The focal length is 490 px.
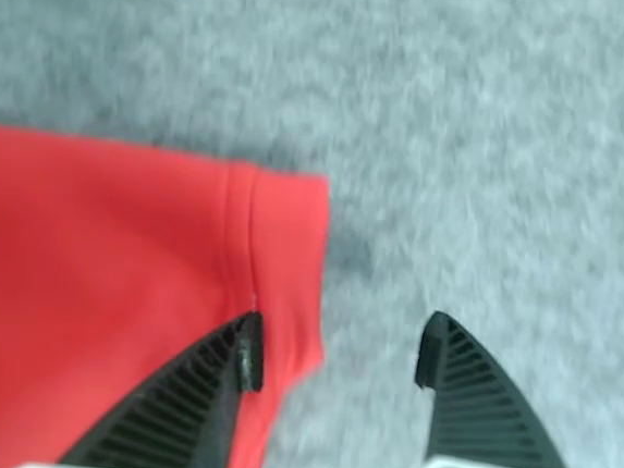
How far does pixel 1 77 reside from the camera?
0.506 ft

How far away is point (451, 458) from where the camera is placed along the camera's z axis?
80mm

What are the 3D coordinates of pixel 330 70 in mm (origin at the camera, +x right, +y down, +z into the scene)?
(6, -53, 159)

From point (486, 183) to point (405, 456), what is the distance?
0.089 metres

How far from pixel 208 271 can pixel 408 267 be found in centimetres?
6.2

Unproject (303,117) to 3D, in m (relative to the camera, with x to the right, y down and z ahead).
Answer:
(-0.003, -0.037, 0.158)

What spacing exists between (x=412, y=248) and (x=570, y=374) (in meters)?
0.063

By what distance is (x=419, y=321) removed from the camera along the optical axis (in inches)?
6.09

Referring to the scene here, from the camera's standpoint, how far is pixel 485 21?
0.529 ft

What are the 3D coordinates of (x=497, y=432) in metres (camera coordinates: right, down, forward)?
(0.031, 0.034, 0.085)

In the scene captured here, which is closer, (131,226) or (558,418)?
(131,226)

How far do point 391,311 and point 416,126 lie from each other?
5.9 centimetres

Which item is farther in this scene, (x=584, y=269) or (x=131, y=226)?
(x=584, y=269)

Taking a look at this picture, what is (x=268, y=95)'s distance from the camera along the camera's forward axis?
0.517 ft

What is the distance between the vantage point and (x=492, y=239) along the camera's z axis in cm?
15.7

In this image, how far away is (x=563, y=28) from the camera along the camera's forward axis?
162 mm

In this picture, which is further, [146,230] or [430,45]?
[430,45]

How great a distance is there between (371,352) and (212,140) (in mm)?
83

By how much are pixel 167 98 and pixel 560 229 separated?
13.1cm

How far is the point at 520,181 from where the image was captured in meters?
0.159

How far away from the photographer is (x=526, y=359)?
0.511ft
